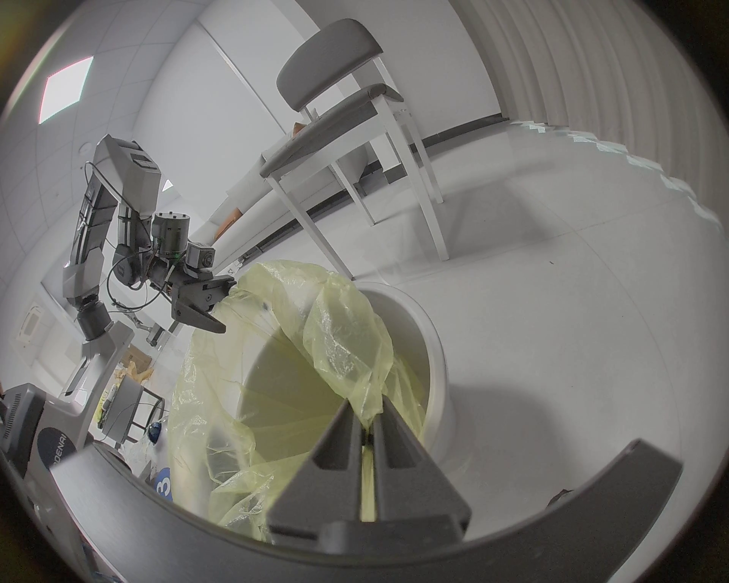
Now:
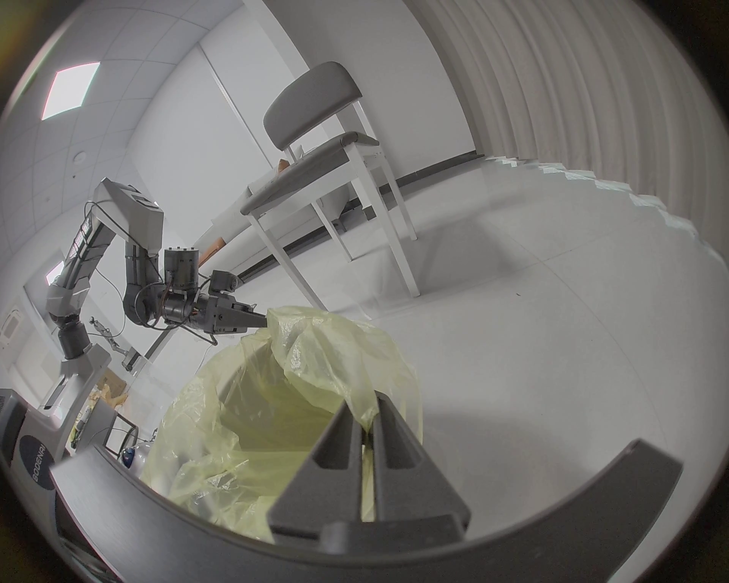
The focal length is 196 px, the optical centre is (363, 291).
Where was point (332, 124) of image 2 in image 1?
[348, 84]
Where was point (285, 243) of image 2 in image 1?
[307, 206]
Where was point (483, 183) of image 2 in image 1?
[511, 147]
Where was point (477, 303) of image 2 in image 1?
[508, 269]
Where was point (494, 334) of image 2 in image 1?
[526, 301]
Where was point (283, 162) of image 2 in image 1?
[298, 125]
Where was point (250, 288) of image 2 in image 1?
[270, 256]
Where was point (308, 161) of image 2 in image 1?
[330, 116]
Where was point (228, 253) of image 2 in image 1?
[245, 223]
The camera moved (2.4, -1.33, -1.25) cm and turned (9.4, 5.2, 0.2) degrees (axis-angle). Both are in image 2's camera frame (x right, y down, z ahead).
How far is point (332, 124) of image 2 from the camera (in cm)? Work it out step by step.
Match in image 1: (348, 84)
Lens distortion: too large to triangulate
Depth ≈ 100.0 cm
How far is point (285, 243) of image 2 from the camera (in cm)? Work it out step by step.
Match in image 1: (307, 206)
Lens distortion: small
With the camera's turn undone = (307, 206) rotated by (-9.4, -5.2, -0.2) degrees = (291, 240)
Shift in x = 291 − 285 = 6 px, too small to triangulate
Depth ≈ 145.6 cm
